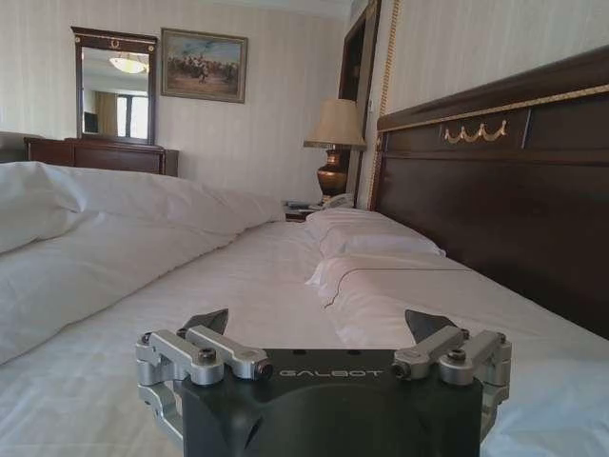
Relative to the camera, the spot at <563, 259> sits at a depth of eighty-one centimetres.
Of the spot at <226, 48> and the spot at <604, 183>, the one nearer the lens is the spot at <604, 183>.
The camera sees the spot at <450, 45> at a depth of one hundred forty-six centimetres.
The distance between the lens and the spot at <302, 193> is three hundred ninety centimetres.
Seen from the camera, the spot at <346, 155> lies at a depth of two hundred seventy-one centimetres.
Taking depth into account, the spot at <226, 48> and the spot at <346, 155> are one hundred seventy-nine centimetres apart.
